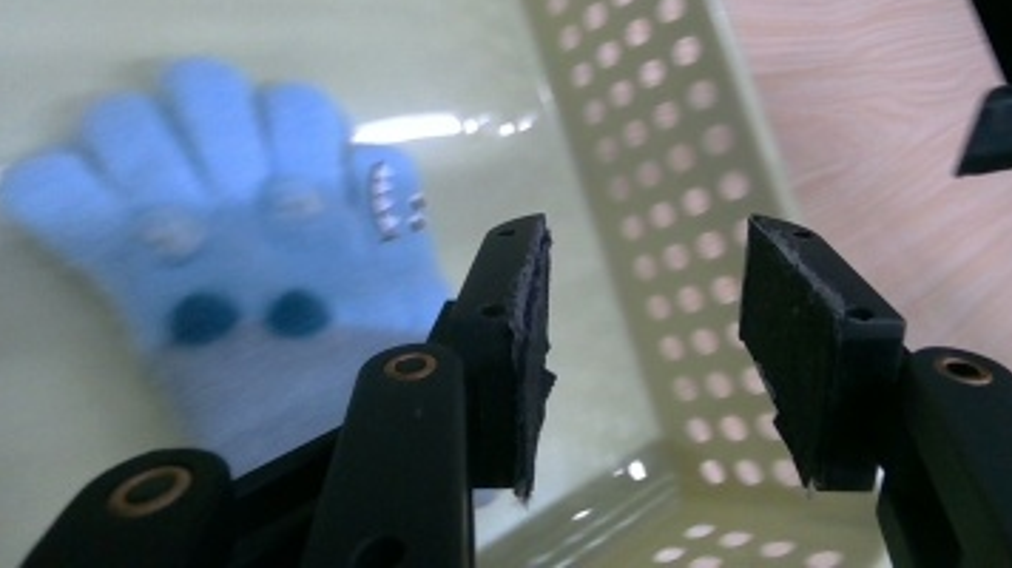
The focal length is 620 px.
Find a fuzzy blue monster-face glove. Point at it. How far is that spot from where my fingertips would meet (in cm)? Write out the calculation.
Where the fingertips would meet: pixel (647, 268), depth ~ 11.4 cm
Fuzzy blue monster-face glove: pixel (231, 220), depth ~ 14.9 cm
Forward = object depth - fingertip depth = 14.9 - 11.4 = 3.5 cm
Right of the fingertips ~ -9.8 cm
Down from the fingertips ~ -0.9 cm
Total distance = sqrt(forward**2 + right**2 + down**2) = sqrt(3.5**2 + (-9.8)**2 + (-0.9)**2) = 10.4 cm
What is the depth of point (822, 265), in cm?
8.3
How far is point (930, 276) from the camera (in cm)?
39.3
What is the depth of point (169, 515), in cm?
5.0
